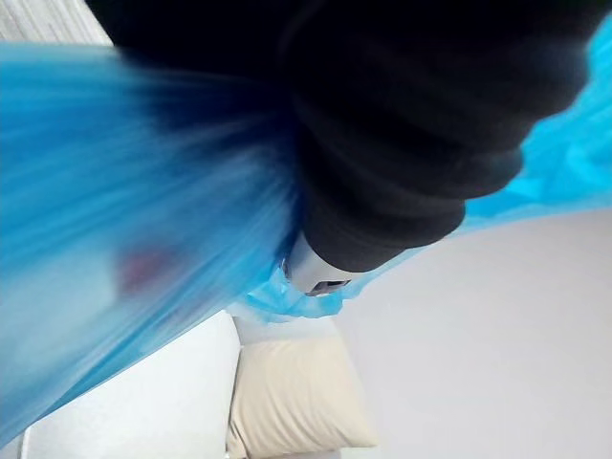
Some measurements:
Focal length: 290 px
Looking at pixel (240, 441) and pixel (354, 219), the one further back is pixel (240, 441).
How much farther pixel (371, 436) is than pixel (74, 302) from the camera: 60.6 cm.
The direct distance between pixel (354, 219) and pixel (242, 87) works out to 3.9 cm.
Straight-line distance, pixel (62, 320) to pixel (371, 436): 77.3 cm.
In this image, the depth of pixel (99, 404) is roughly 39.3 cm.
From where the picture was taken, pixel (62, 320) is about 6.7 cm away.
